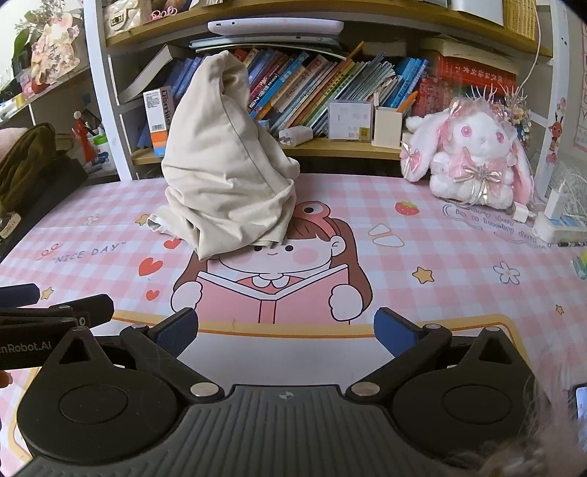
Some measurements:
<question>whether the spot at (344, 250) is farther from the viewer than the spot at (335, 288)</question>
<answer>Yes.</answer>
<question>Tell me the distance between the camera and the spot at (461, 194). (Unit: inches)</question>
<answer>13.7</answer>
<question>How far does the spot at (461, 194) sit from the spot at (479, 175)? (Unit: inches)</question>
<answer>1.7</answer>
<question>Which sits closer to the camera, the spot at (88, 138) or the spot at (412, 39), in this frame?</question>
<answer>spot at (412, 39)</answer>
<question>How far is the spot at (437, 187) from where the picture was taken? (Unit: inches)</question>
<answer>14.6</answer>
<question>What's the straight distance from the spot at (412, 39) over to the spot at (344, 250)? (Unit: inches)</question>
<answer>19.8</answer>
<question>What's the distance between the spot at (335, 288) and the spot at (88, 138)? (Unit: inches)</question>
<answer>27.7</answer>
